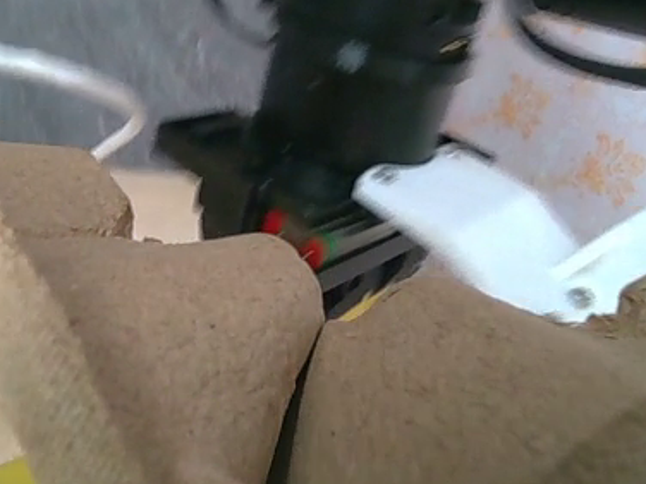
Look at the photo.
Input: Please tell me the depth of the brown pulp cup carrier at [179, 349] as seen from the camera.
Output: about 6.9 centimetres
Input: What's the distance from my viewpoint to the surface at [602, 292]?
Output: about 18.3 centimetres
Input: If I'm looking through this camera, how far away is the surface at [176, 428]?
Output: about 6.3 centimetres
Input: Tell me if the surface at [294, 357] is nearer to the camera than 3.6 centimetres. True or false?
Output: false
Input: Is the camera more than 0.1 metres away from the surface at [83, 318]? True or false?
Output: false
